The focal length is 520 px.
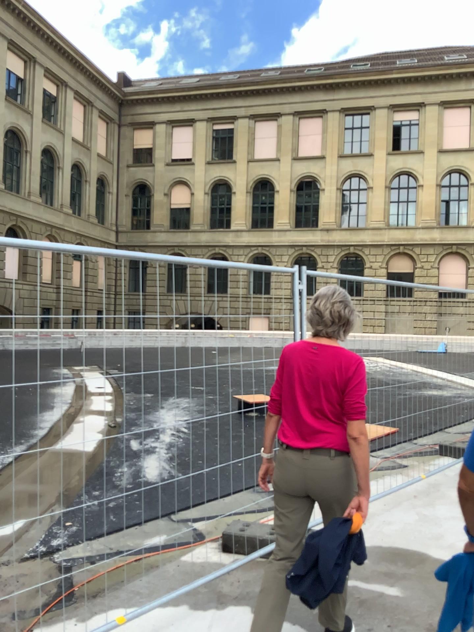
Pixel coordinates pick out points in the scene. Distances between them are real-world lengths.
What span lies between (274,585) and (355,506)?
506 millimetres

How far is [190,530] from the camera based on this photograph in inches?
155

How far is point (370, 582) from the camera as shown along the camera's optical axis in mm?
3242

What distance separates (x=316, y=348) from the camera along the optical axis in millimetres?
2391

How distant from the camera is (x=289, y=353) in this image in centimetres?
244

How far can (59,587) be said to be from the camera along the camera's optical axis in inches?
122

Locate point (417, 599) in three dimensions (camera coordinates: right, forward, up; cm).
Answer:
(103, 300, -164)

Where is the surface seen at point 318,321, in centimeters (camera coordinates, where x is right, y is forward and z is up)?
(37, 238, -3)

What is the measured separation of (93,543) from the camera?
3.74 meters

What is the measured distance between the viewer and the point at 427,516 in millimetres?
4188

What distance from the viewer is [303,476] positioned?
2330mm

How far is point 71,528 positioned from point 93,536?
0.17m

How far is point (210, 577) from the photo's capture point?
10.6 feet

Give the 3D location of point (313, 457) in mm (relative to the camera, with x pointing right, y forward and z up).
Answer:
(336, 2322, -634)
